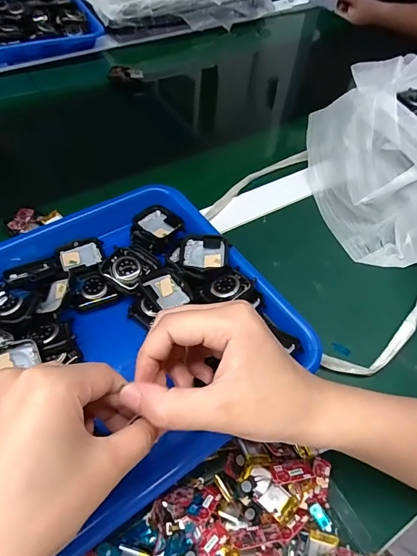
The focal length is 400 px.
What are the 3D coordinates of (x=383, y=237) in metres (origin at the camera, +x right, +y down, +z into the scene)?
(0.182, -0.042, 0.414)

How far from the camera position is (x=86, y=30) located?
0.634 metres

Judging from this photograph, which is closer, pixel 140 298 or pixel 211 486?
pixel 211 486

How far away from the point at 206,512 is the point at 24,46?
671 millimetres

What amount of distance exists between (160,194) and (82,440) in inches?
11.00

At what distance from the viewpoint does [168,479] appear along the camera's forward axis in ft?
0.849

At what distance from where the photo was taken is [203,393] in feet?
0.675

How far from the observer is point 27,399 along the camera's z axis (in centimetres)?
16.3

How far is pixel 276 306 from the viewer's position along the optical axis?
0.331m

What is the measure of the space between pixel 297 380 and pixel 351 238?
0.795ft

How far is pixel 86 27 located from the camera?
636 millimetres

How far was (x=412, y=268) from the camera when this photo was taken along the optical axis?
40.9 centimetres

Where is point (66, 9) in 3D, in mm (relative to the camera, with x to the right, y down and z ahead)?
(-229, -434, 642)

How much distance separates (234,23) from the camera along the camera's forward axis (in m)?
0.720

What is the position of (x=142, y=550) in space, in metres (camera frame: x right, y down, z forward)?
(-0.041, 0.169, 0.246)

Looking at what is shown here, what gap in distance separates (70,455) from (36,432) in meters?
0.018

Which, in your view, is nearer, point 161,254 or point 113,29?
point 161,254

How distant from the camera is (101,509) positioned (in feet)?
0.770

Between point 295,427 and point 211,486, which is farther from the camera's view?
point 211,486

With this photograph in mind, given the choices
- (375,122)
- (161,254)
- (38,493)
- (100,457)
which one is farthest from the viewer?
(375,122)

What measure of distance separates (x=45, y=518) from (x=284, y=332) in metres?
0.215

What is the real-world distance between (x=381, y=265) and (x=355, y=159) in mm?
115

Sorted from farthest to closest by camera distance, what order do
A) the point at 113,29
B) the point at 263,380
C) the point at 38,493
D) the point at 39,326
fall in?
1. the point at 113,29
2. the point at 39,326
3. the point at 263,380
4. the point at 38,493
